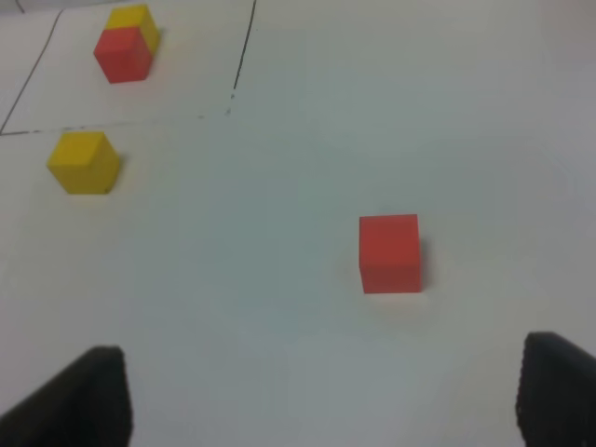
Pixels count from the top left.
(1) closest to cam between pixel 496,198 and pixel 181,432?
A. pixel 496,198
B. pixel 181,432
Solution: B
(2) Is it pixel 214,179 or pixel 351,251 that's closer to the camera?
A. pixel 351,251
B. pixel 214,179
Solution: A
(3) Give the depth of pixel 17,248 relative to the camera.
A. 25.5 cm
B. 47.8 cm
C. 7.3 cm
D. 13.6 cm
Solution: B
